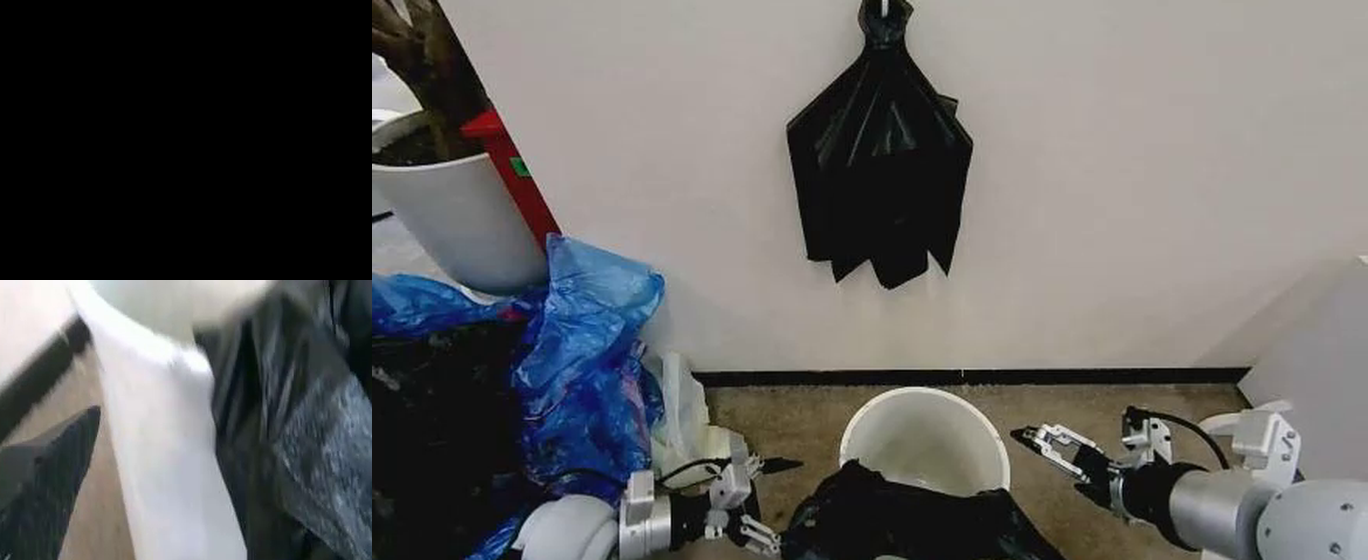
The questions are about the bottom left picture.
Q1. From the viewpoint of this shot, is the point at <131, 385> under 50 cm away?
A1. yes

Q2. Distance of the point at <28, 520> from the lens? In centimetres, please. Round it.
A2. Maybe 9 cm.

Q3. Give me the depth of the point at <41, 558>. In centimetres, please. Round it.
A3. It's roughly 9 cm from the lens.

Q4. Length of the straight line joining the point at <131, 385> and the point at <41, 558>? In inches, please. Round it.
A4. The distance is about 5 in.

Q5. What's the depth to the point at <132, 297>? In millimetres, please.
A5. It's about 339 mm away.

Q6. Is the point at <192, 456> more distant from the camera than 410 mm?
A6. no

